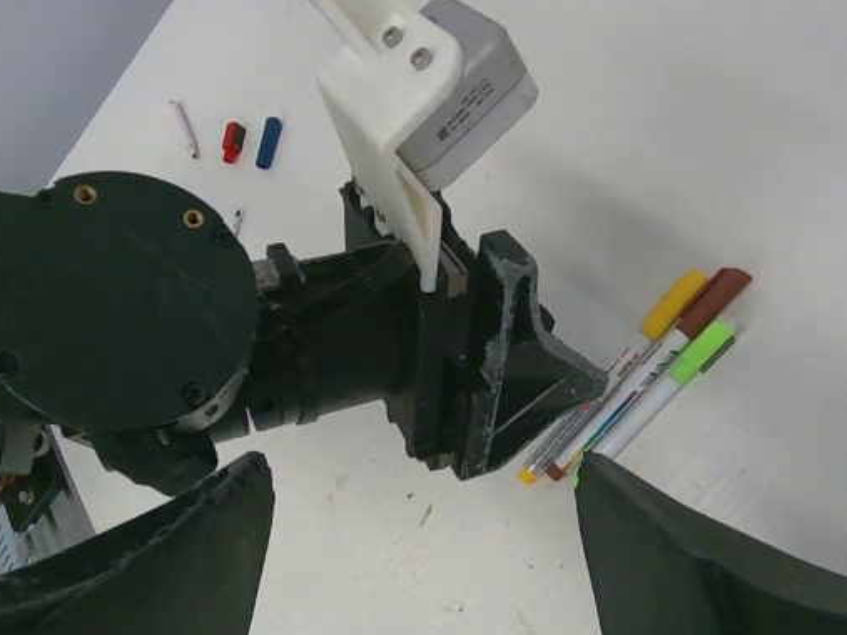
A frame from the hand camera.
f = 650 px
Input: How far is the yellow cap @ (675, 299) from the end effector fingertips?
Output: 232 millimeters.
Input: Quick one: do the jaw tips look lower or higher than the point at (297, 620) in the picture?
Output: Higher.
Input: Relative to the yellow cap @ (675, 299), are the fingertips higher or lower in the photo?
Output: Lower.
